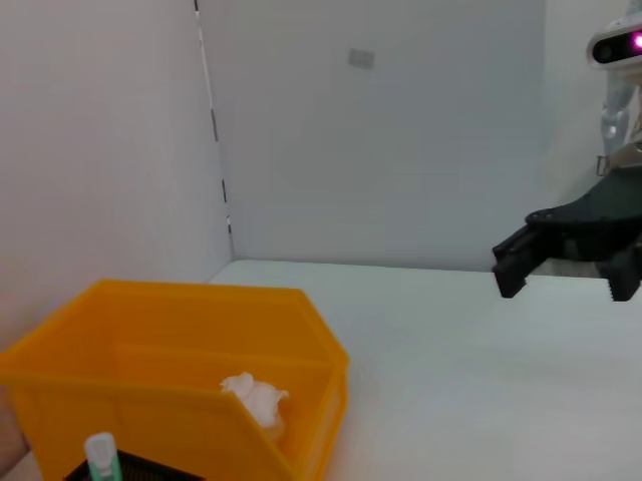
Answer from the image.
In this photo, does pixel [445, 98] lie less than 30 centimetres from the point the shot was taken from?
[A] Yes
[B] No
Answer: [B] No
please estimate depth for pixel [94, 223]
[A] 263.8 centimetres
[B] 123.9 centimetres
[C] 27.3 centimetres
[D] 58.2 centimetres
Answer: [D] 58.2 centimetres
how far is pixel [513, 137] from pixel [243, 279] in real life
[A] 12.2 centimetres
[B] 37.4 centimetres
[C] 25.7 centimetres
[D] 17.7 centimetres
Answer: [B] 37.4 centimetres
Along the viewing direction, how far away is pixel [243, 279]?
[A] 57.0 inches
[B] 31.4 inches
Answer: [B] 31.4 inches
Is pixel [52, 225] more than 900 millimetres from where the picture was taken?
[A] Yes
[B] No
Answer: [B] No
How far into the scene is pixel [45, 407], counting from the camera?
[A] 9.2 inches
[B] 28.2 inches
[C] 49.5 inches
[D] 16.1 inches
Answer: [D] 16.1 inches
